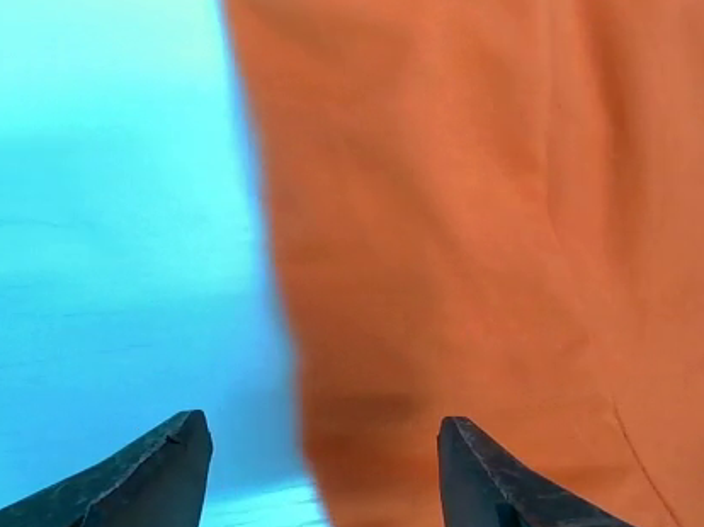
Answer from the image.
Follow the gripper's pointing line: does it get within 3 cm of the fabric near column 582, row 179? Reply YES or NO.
NO
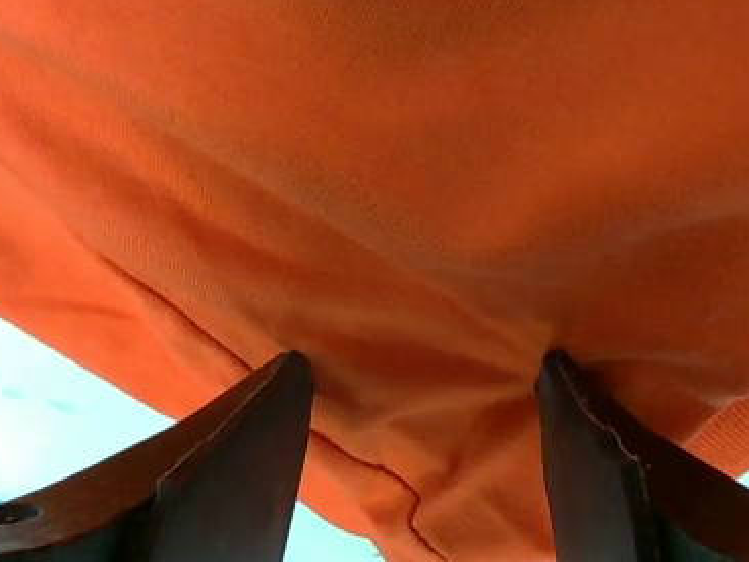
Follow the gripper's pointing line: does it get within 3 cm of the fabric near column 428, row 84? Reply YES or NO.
NO
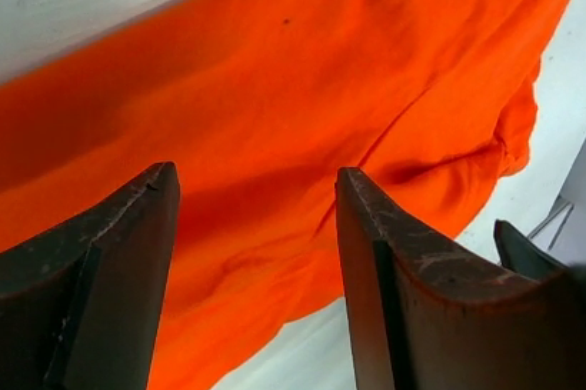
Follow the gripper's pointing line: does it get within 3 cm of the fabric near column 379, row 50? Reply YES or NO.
NO
